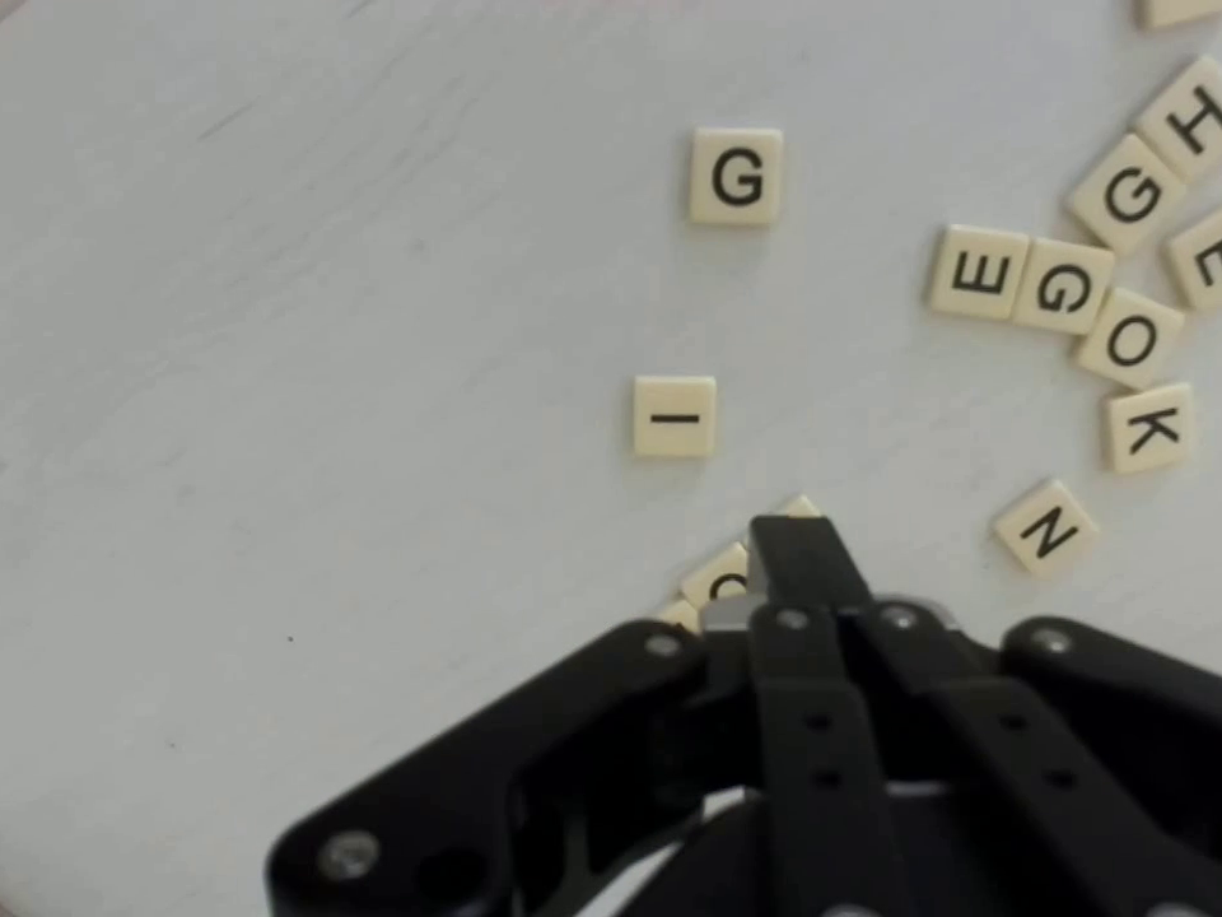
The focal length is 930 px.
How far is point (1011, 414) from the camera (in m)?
0.217
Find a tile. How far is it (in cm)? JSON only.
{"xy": [733, 154], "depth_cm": 19.3}
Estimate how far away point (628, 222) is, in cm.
19.9
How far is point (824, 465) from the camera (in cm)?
21.9
